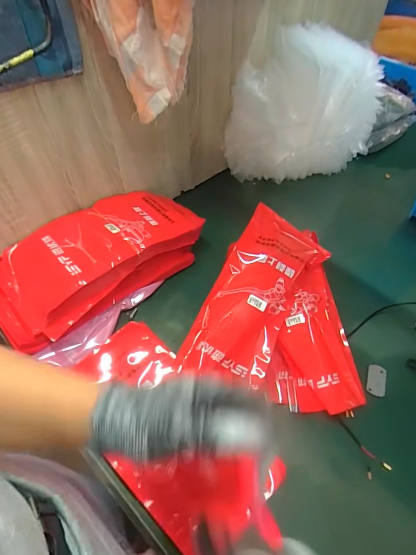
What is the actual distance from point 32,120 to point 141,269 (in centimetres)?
27.8

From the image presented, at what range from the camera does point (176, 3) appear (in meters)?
0.479

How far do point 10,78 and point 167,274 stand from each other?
0.378 meters

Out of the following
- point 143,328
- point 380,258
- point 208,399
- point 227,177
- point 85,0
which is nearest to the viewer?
point 208,399

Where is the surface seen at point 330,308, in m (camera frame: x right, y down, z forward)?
(0.214, 0.055, 0.609)

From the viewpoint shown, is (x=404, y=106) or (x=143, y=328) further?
(x=404, y=106)

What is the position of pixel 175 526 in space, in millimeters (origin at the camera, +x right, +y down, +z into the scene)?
(-41, 310, 436)

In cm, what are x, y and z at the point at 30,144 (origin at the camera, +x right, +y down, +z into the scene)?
(-26.8, -20.1, 52.8)

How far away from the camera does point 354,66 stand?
66.0 centimetres

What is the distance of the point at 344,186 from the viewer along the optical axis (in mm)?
921

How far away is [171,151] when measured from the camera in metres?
0.730

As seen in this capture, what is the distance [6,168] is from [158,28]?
1.012ft

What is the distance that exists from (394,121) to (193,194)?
1.967 feet

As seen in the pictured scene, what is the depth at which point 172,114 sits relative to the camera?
2.032 ft

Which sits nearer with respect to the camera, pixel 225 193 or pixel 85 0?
pixel 85 0

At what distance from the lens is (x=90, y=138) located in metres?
0.599

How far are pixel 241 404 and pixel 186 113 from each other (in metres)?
0.550

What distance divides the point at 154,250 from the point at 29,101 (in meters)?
0.284

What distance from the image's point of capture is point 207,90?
0.777 meters

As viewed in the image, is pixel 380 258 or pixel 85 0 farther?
pixel 380 258

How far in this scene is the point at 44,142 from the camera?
0.542 meters

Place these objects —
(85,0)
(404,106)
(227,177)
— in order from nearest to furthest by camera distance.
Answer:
1. (85,0)
2. (227,177)
3. (404,106)

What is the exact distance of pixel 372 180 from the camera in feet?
3.031
